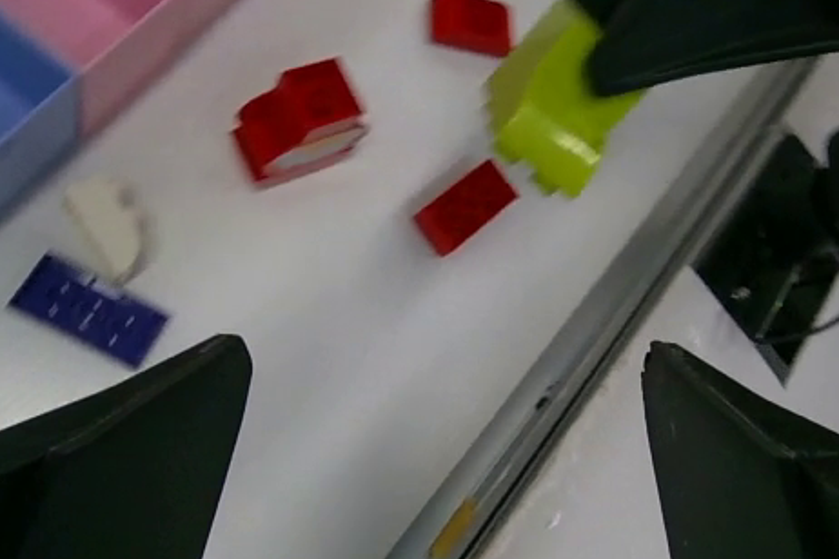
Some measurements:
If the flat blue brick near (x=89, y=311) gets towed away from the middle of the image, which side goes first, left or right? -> left
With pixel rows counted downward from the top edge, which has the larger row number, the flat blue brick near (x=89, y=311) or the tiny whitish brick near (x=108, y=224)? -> the flat blue brick
